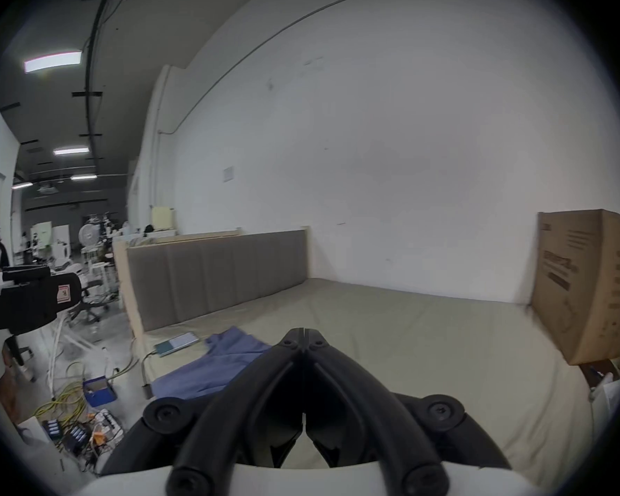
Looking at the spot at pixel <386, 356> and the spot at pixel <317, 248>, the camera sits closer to the spot at pixel <386, 356>.
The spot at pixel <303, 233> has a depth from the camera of 1.4 m.
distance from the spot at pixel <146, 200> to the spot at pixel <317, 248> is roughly 4.2 m
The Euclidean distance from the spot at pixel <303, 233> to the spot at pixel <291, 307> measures 0.6 m.
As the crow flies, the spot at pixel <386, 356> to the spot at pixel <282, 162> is 1.6 m.
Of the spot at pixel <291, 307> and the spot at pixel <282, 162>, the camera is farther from the spot at pixel <282, 162>.
